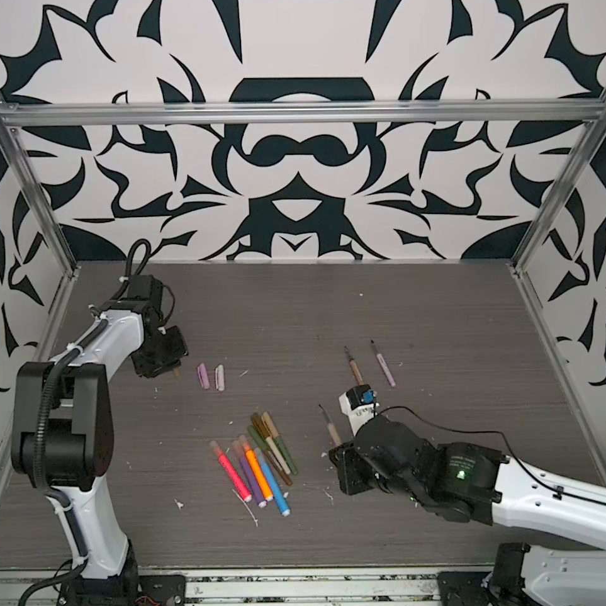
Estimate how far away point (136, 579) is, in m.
0.700
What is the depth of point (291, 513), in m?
0.838
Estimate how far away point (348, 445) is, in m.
0.696
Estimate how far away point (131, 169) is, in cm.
106.7
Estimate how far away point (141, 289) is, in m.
0.802
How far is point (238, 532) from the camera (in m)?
0.824
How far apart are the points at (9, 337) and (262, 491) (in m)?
0.629
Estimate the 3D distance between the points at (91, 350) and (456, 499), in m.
0.458
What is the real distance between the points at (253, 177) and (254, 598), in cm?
83.2
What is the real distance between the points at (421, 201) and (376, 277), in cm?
22.1
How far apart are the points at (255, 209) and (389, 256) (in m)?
0.385
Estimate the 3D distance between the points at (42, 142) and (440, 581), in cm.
112.4
